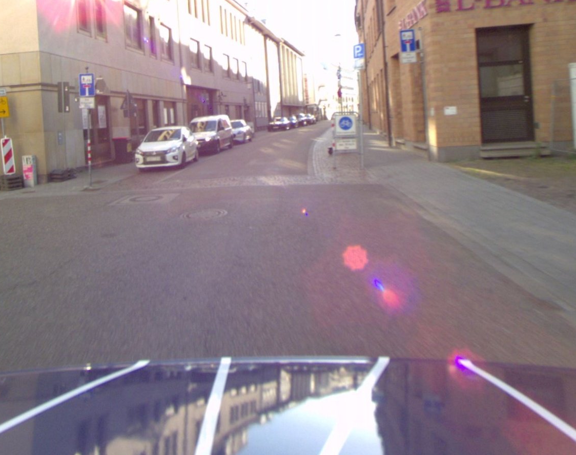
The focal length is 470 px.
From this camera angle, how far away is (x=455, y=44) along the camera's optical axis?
12388 millimetres

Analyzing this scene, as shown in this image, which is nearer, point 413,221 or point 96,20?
point 413,221

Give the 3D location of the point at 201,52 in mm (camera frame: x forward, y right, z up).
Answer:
(30208, -6077, 12045)

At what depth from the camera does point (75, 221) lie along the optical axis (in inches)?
322

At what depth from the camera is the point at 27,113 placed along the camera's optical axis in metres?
12.7

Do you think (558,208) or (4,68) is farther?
(4,68)

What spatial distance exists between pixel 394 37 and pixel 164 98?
12.3 meters

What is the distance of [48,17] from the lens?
12615 millimetres

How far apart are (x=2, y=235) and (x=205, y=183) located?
5730mm

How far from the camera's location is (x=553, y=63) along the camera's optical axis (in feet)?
40.9

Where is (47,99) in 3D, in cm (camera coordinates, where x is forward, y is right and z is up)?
(1293, -735, 380)

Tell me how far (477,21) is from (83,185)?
11983mm

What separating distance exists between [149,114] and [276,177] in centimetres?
1100

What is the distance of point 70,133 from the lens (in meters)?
14.4

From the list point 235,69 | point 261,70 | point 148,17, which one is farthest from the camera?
point 261,70

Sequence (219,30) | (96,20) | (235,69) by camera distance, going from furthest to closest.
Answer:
(235,69), (219,30), (96,20)

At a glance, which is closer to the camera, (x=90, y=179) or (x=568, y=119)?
(x=568, y=119)

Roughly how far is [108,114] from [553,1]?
49.3 ft

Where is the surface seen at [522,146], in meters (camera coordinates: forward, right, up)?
(13.32, 6.19, 2.26)

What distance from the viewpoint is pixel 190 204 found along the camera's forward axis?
9230 mm

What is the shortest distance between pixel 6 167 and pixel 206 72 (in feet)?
68.8

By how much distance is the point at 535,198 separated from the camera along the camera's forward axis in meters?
8.91

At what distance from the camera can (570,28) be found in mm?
12242
